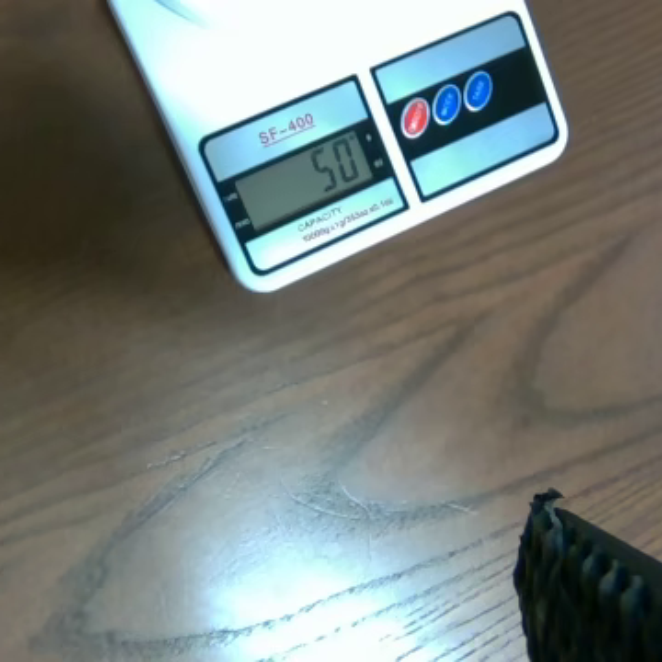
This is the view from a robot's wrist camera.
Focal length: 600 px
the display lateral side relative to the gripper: Right.
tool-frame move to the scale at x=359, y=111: Right by 4 centimetres, up by 5 centimetres and forward by 17 centimetres.
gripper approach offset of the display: 16 centimetres.
